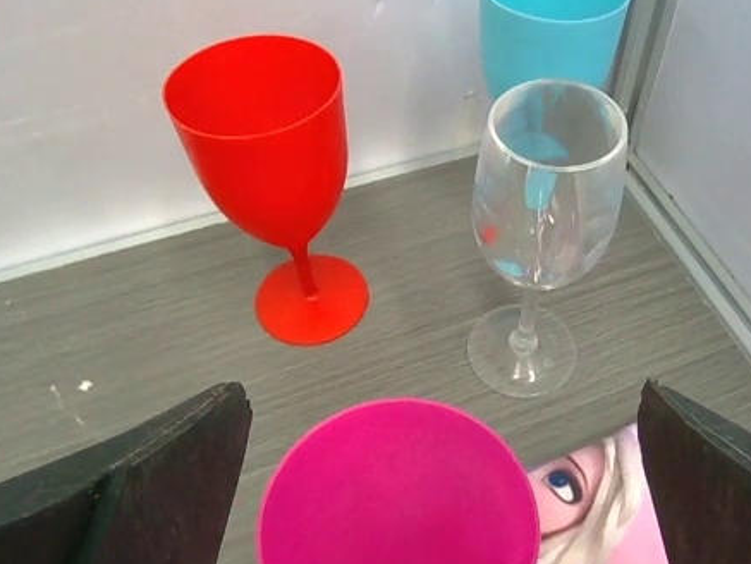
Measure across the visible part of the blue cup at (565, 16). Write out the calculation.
True size ≈ 7.8 cm
Endpoints: (481, 23), (626, 12)
Size in pixels = sqrt((626 - 481)^2 + (23 - 12)^2) = 145 px
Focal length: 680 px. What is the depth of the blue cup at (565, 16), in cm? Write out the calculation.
Depth = focal length * true size / size in pixels = 680 * 7.8 / 145 = 36.6 cm
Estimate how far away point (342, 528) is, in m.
0.24
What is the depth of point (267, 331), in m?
0.43
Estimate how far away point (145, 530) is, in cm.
10.1
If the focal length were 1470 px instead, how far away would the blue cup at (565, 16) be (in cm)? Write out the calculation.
Depth = focal length * true size / size in pixels = 1470 * 7.8 / 145 = 79.1 cm
